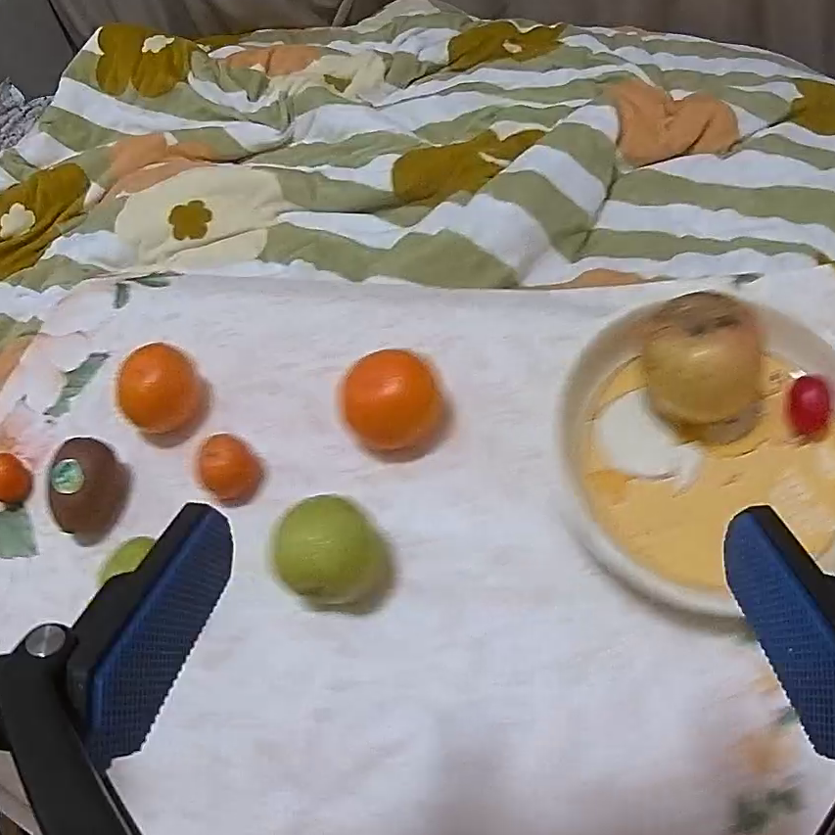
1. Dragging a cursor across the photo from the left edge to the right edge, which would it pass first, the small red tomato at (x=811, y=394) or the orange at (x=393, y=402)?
the orange
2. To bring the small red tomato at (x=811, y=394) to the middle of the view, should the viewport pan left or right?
right
